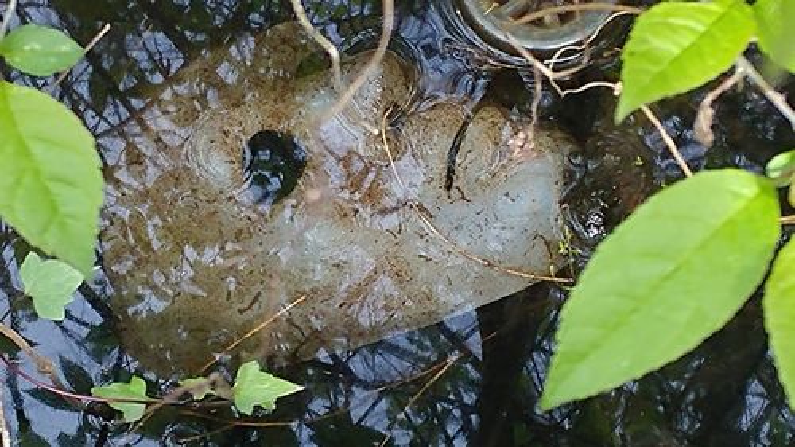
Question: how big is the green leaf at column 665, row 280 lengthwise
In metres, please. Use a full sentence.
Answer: From one end to the other, the green leaf at column 665, row 280 is roughly 0.107 metres.

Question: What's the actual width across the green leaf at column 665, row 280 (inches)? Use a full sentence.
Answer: Width-wise, the green leaf at column 665, row 280 comes in at 1.9 inches.

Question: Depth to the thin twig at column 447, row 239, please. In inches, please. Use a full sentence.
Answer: The thin twig at column 447, row 239 has a depth from the camera of 35.7 inches.

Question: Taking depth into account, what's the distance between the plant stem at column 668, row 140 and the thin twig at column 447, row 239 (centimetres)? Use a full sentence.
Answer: The estimated distance from the thin twig at column 447, row 239 to the plant stem at column 668, row 140 is 22.4 centimetres.

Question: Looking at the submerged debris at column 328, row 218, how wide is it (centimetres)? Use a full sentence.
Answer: The span of the submerged debris at column 328, row 218 from edge to edge is 17.8 centimetres.

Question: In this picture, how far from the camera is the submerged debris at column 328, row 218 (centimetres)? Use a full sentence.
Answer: The submerged debris at column 328, row 218 appears at a camera distance of 90.6 centimetres.

